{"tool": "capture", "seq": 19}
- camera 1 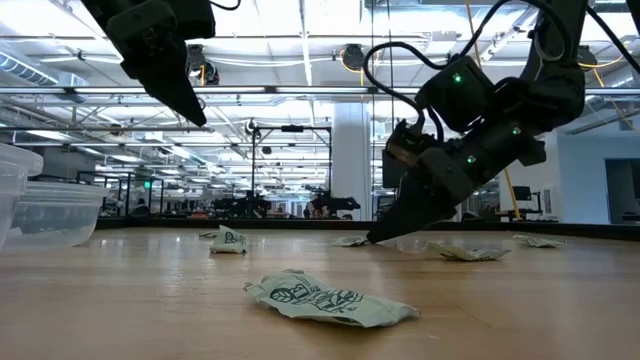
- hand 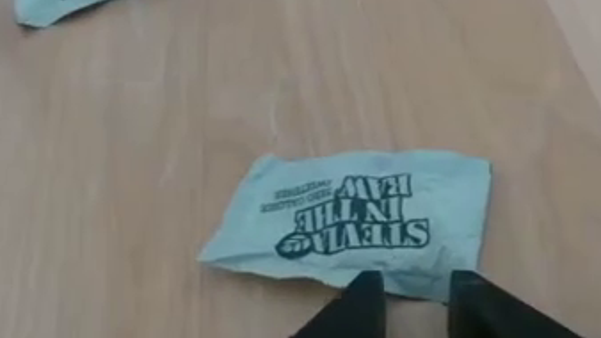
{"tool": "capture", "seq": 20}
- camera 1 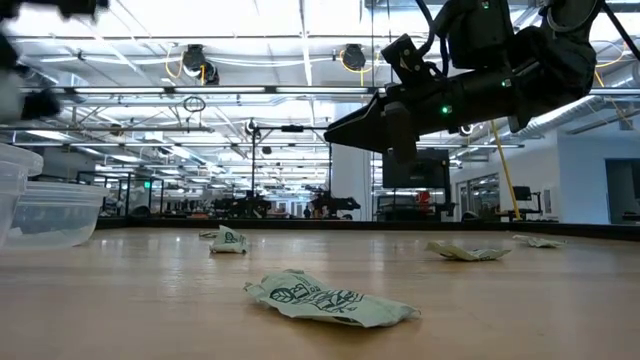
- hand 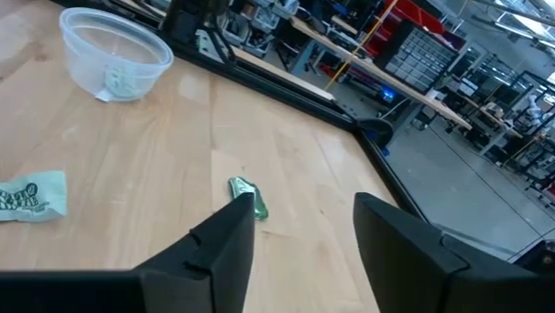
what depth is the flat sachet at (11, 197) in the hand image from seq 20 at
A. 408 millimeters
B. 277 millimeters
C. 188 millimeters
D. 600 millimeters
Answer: C.
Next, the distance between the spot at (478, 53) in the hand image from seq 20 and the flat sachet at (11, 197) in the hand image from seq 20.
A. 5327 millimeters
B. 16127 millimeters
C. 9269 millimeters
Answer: A.
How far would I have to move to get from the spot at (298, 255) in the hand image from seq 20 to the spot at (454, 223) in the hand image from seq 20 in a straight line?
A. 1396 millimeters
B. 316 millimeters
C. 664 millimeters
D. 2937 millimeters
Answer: D.
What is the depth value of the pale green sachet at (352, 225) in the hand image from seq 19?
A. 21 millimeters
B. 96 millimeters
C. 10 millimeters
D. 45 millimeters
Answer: B.
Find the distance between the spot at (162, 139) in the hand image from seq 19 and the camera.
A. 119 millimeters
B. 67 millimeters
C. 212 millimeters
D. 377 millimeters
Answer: A.
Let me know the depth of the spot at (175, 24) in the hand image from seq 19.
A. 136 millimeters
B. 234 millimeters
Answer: A.
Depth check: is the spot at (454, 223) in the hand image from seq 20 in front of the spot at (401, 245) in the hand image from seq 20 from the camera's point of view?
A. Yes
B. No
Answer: B.
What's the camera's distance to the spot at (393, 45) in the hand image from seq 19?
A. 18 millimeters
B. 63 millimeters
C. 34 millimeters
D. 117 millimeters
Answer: D.
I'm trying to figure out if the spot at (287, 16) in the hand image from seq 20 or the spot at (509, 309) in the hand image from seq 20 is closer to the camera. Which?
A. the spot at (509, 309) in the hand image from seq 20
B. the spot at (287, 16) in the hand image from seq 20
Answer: A.
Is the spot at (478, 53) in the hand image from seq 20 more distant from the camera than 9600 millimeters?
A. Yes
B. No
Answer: B.
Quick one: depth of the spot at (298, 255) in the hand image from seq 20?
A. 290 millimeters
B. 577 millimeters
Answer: A.
